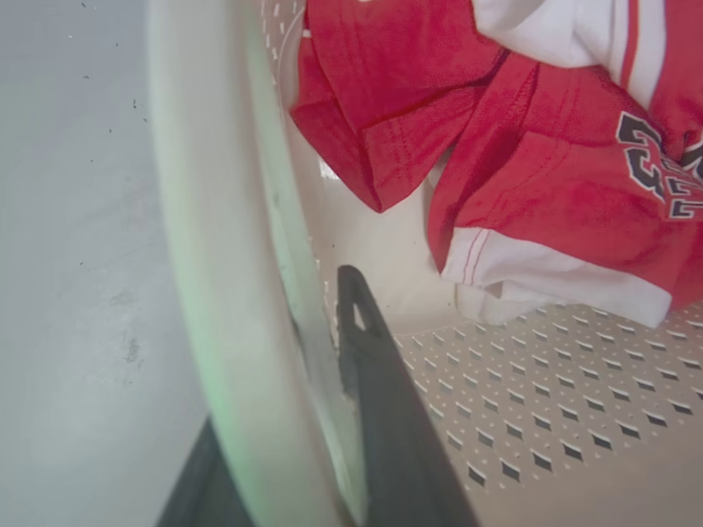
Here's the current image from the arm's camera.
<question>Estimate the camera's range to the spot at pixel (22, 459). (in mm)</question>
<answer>240</answer>
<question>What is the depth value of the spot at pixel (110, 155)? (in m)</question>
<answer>0.245</answer>
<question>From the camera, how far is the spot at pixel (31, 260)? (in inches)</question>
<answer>9.9</answer>
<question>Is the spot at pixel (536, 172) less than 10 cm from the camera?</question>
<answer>No</answer>
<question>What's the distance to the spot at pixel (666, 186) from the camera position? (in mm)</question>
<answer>196</answer>
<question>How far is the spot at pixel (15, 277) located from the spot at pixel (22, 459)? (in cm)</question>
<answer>11.7</answer>
